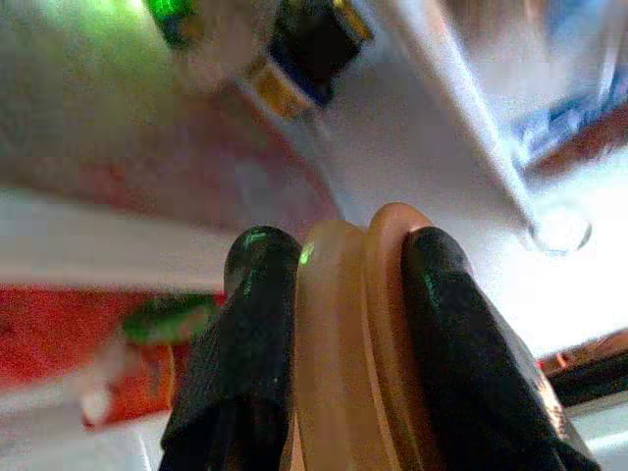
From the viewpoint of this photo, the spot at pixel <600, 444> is 35.6 cm away.
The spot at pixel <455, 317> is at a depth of 6.6 cm.
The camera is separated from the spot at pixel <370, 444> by 6.3 cm.
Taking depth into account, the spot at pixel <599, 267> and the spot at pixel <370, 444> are 38.7 cm apart.
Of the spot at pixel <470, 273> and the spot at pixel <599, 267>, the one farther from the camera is the spot at pixel <599, 267>.
